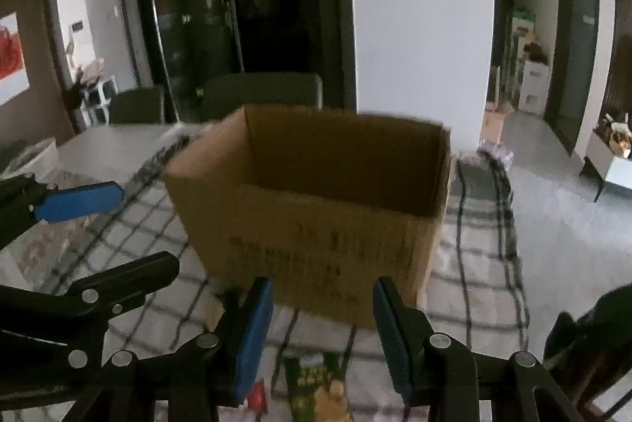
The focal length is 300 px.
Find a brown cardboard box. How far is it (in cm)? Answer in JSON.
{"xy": [322, 203], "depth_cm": 17.9}
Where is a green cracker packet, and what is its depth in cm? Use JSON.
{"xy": [322, 421], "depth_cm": 18.9}
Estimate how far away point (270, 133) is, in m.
0.341
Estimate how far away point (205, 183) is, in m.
0.212
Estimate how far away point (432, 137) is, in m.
0.269
